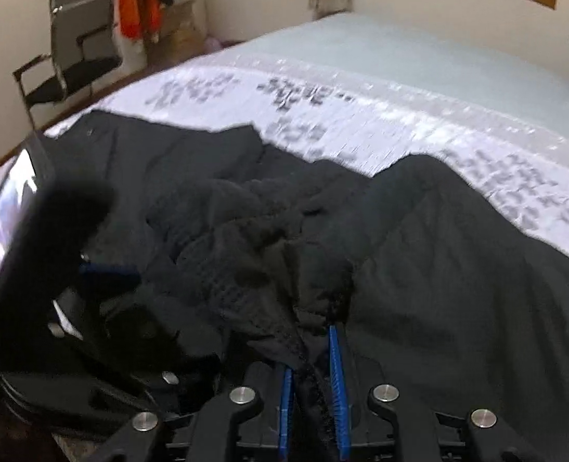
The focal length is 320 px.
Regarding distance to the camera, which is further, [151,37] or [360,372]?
[151,37]

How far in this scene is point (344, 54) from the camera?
772mm

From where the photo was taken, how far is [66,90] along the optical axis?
118.6 cm

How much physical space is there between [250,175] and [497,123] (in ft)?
1.588

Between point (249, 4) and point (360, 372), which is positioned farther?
point (249, 4)

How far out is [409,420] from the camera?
0.195 ft

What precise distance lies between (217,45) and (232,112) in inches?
89.32

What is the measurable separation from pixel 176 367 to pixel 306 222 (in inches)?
4.78

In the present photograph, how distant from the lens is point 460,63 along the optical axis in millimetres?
767

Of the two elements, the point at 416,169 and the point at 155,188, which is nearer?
the point at 416,169

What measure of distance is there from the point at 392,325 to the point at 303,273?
57 millimetres

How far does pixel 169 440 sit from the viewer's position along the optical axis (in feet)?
0.205

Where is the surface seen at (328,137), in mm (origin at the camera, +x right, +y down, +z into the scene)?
(58, -125, 409)

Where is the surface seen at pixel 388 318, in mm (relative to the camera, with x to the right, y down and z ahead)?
(55, 47, 160)

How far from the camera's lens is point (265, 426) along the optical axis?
6.7 centimetres

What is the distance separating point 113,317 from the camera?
20.8cm

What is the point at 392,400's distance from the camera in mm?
67

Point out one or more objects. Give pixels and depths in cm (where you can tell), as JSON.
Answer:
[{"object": "cloth", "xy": [468, 287], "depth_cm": 15.3}, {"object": "pants", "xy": [302, 291], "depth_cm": 17.0}, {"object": "black chair", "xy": [68, 58]}, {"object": "bed", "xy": [416, 69], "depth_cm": 69.0}]
